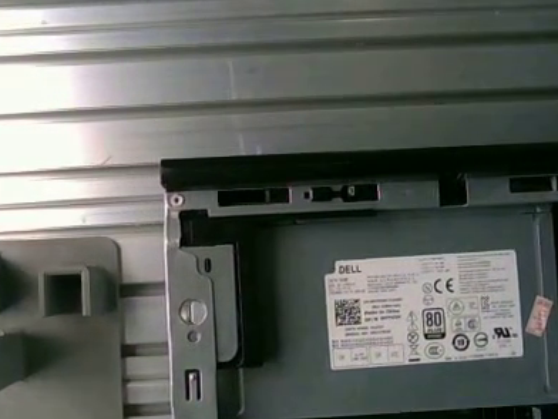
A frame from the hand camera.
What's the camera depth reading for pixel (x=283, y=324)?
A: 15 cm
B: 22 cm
B
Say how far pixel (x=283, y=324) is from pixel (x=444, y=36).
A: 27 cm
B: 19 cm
A
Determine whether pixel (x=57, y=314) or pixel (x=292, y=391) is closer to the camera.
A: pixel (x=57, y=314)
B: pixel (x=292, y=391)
B
